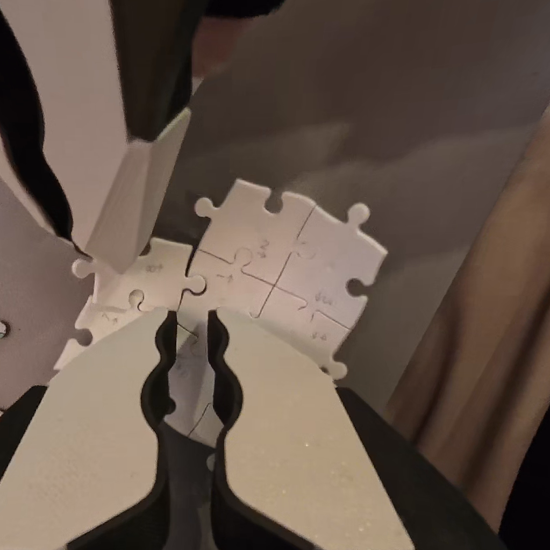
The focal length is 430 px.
The distance from the camera to pixel column 323, row 405 is three inches.
Pixel column 106, row 536 has a depth from the camera of two inches.
The scene depth at pixel column 119, row 292 is five inches.
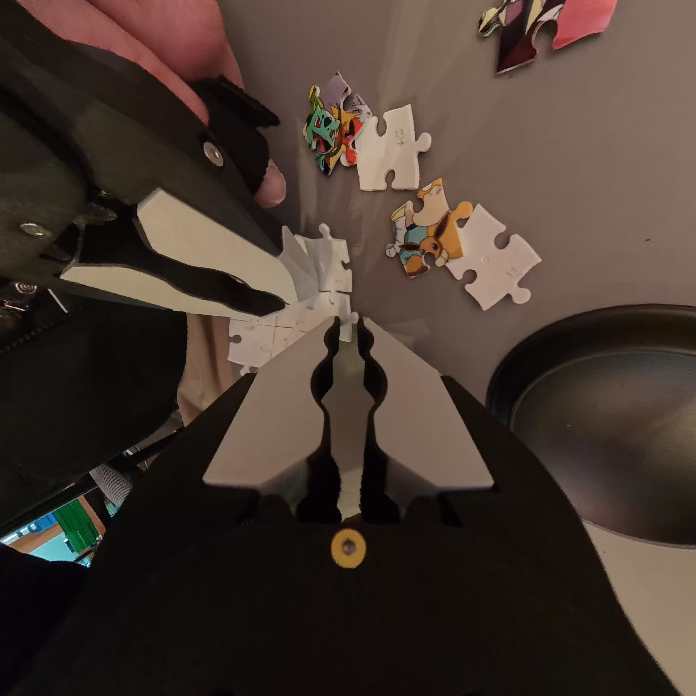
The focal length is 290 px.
The distance from the camera to pixel column 506, row 364 is five inches.
Pixel column 544, row 53 has a depth from the camera of three inches.
The scene depth at pixel column 363, row 121 is five inches.
